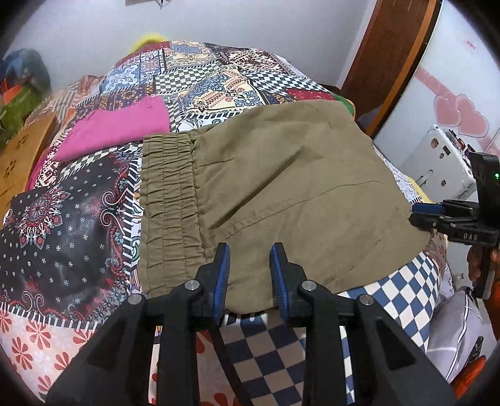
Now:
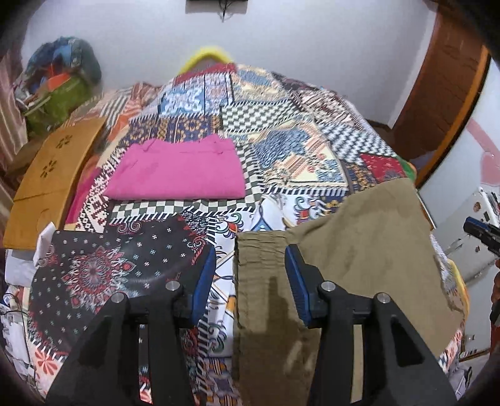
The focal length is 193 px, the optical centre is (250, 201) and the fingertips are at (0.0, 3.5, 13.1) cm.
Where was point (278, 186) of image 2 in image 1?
[195, 113]
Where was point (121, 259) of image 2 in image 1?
[59, 191]
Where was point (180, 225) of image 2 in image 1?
[111, 160]
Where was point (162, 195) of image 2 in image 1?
[98, 145]
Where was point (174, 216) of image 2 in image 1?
[106, 155]
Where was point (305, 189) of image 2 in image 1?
[221, 113]
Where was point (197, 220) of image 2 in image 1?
[126, 156]
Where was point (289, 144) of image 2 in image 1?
[207, 84]
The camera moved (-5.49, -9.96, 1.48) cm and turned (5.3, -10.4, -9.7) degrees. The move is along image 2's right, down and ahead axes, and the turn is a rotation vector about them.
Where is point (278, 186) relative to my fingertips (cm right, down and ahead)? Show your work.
In image 1: (195, 113)
Lens distortion: too large to triangulate
Depth ≈ 27.9 cm
Right of the camera = (x − centre x) × depth ÷ focal length = (278 − 250) × 27.9 ÷ 193 = 4.0 cm
Down from the camera = (y − centre y) × depth ÷ focal length = (186 − 201) × 27.9 ÷ 193 = -2.2 cm
From the fingertips = (right, down, depth) − fingertips = (4.0, -2.2, 27.9) − (0.0, 3.5, 13.1) = (4.0, -5.7, 14.8) cm
Would closing now pinch that exact spot? no
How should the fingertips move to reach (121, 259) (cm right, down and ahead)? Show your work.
In image 1: (59, 191)
Lens distortion: too large to triangulate
Depth ≈ 17.5 cm
Right of the camera ≈ -14.7 cm
Down from the camera ≈ 6.6 cm
From the fingertips = (right, down, depth) − fingertips = (-14.7, 6.6, 17.5) − (0.0, 3.5, 13.1) = (-14.7, 3.1, 4.4) cm
Would closing now pinch that exact spot? no
